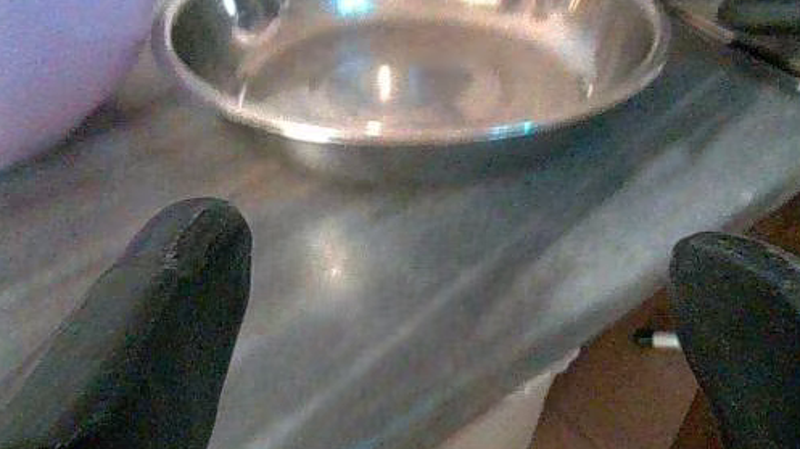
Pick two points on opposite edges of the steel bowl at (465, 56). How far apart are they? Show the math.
Real span ~ 14.0 cm
Opposite edges: (163, 56), (665, 56)
Apparent span = 665 - 163 = 502 px
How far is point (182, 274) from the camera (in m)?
0.075
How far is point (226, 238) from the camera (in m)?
0.089
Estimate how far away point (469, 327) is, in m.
0.142
